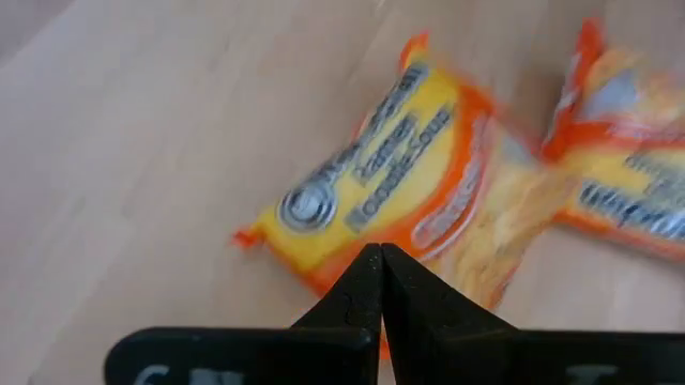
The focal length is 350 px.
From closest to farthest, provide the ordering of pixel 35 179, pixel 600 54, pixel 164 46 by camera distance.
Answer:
pixel 35 179, pixel 164 46, pixel 600 54

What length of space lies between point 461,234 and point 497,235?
0.017 meters

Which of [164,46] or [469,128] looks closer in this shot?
[469,128]

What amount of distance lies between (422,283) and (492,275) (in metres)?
0.084

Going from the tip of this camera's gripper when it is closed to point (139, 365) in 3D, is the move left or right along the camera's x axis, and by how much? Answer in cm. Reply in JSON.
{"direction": "left", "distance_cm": 3.2}

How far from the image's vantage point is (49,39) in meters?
0.167

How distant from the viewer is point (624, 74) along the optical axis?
0.645ft

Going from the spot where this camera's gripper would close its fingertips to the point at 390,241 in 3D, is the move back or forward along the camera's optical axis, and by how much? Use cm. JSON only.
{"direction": "forward", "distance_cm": 2.8}

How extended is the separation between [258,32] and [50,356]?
17.9cm

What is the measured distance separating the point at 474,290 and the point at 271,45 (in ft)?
0.536

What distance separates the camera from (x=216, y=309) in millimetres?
151

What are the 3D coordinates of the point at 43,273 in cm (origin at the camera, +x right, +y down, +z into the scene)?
(-12.4, 3.2, 14.1)

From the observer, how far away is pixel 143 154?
16.2 centimetres

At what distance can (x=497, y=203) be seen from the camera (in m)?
0.152

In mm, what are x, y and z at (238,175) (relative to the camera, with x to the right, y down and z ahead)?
(-53, -10, 170)

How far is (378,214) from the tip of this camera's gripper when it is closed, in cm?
3.2

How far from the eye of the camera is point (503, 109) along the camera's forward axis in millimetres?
217

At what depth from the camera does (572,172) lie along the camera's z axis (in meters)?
0.188

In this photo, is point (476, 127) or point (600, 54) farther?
point (600, 54)

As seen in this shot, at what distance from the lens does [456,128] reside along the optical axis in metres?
0.156

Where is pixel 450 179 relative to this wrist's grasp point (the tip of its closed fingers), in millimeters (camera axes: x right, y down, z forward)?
(34, -26, 39)

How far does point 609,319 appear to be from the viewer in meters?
0.192

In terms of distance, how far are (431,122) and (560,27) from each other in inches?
6.99

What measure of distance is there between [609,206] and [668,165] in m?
0.037

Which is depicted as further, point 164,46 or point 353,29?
point 353,29

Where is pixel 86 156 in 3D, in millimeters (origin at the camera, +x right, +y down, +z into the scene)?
(-119, -18, 157)

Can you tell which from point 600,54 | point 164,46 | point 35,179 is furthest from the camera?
point 600,54
